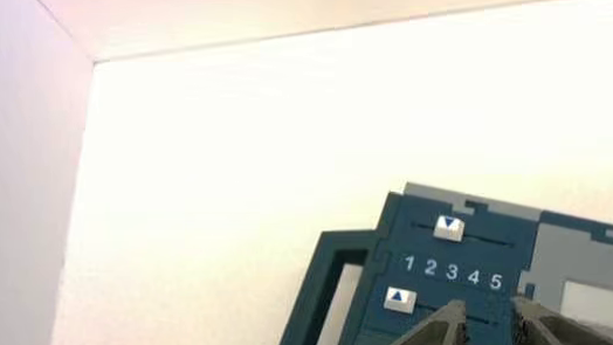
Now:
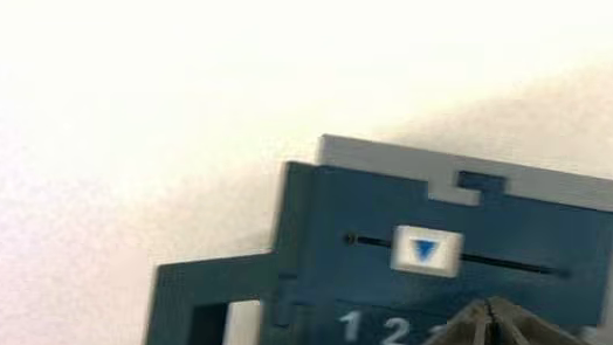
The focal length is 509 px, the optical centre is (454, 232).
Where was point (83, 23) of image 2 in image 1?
[274, 149]
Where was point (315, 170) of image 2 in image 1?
[402, 196]
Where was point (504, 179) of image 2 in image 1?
[487, 205]
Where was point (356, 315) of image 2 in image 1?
[412, 257]
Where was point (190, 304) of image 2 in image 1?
[334, 249]
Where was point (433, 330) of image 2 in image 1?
[448, 266]
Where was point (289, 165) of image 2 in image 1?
[390, 193]
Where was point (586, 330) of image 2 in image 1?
[522, 272]
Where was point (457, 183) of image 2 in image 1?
[465, 205]
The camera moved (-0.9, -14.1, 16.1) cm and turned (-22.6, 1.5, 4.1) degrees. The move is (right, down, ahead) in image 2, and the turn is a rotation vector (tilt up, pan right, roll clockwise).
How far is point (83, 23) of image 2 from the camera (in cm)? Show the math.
Same point in image 1: (274, 149)
Lens distortion: small
Without the rotation = (274, 149) rotated by (22.6, -1.5, -4.1) degrees = (215, -69)
Shift in x = 215 - 83 = 132 px
Pixels from centre = 215 - 454 = -239 px
Depth = (focal length * move right - pixels from centre * move ahead) / shift = (509 * (-0.9) - (-239) * 16.1) / 132 = (-458.1 - (-3847.9)) / 132 = 3389.8 / 132 = 25.7 cm
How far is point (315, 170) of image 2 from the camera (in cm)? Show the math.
Same point in image 1: (402, 196)
Lens distortion: small
Without the rotation = (402, 196) rotated by (22.6, -1.5, -4.1) degrees = (371, -19)
Shift in y = -19 - 170 = -189 px
Pixels from centre = -19 - 232 = -251 px
Depth = (focal length * move down - pixels from centre * move ahead) / shift = (509 * (-14.1) - (-251) * 16.1) / (-189) = (-7176.9 - (-4041.1)) / (-189) = -3135.8 / (-189) = 16.6 cm
